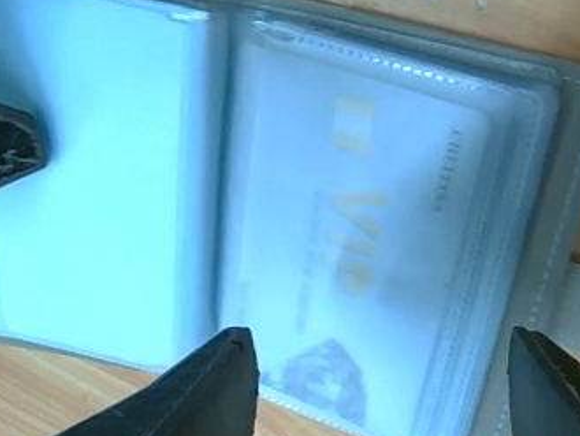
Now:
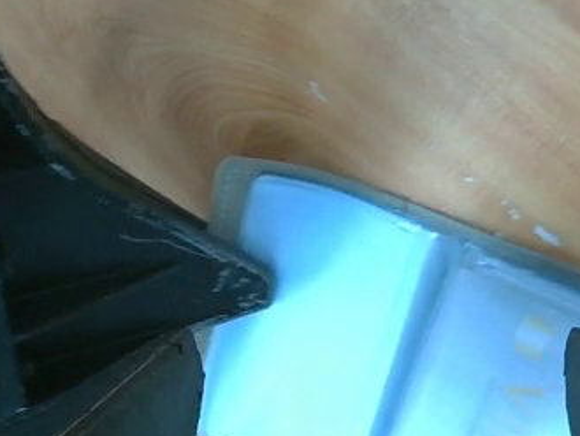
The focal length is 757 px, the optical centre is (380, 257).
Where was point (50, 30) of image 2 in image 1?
out of view
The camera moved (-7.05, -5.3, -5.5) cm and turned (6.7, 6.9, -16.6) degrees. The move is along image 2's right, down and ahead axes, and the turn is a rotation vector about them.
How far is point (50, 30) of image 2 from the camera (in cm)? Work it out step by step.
Same point in image 1: out of view, so can't triangulate
Depth by eye ~ 25.0 cm
